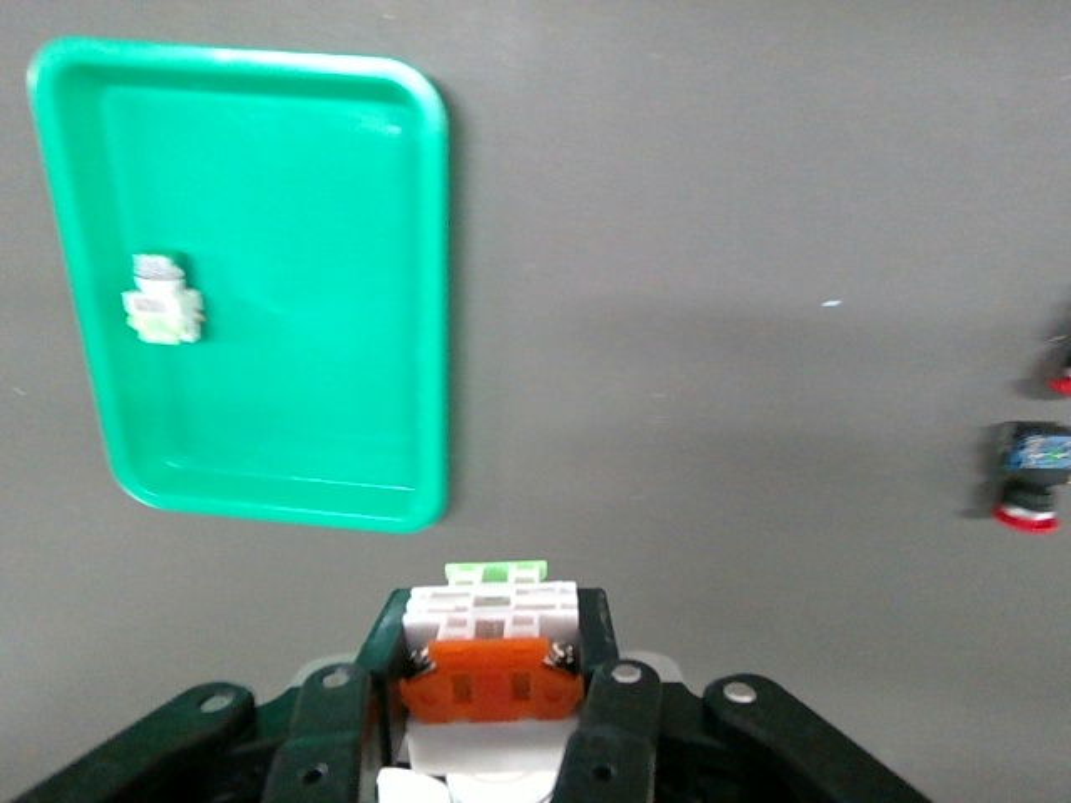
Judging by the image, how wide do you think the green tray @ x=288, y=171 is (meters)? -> It measures about 0.266 metres.
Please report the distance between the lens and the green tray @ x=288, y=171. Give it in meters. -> About 0.438 metres.
